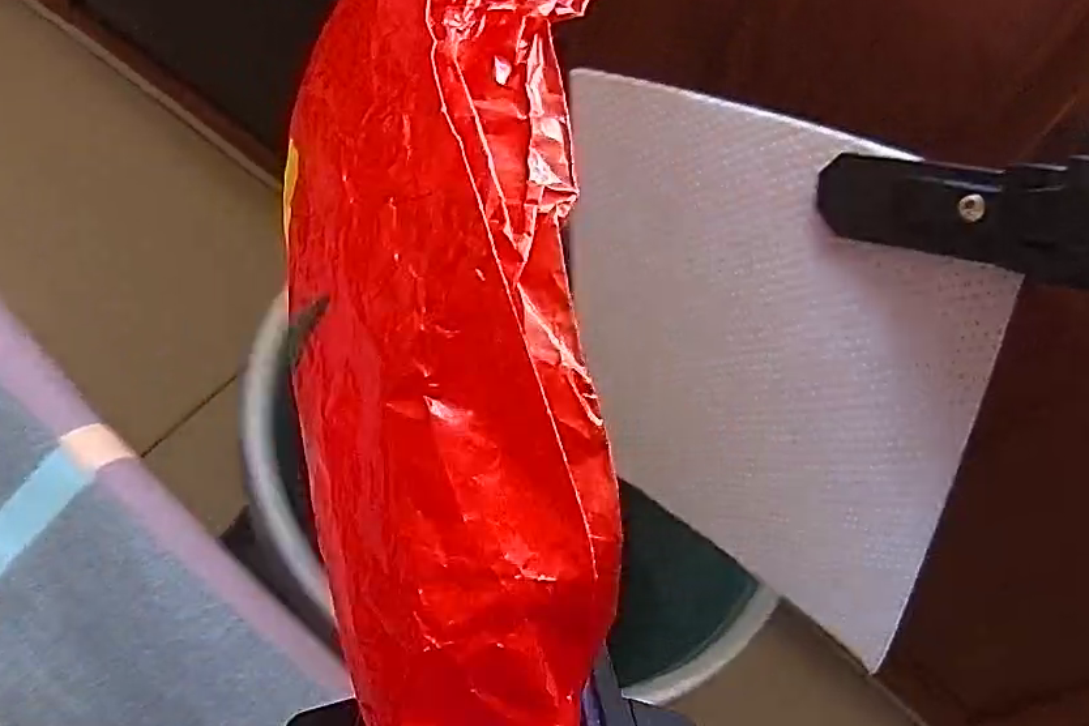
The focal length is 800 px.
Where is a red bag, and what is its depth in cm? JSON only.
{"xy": [466, 512], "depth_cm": 8.3}
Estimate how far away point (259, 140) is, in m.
0.756
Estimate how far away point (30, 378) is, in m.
0.218
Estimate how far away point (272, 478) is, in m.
0.276
